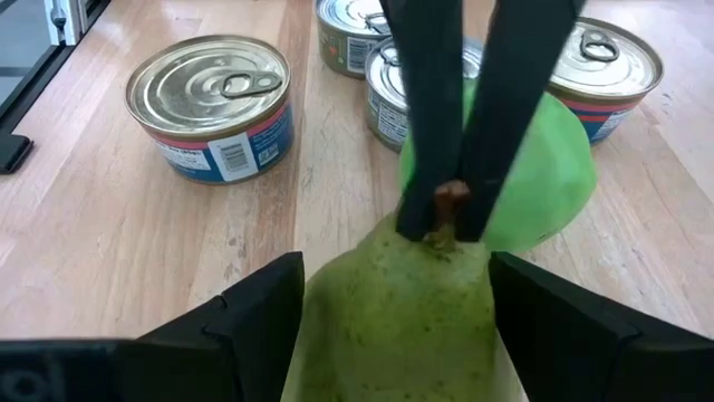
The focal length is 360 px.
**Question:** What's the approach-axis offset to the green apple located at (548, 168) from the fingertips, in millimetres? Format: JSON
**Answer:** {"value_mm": 32}

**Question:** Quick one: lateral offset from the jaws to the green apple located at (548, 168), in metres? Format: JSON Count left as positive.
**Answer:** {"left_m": -0.059}

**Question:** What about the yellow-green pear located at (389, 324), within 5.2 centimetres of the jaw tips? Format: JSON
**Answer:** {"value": true}

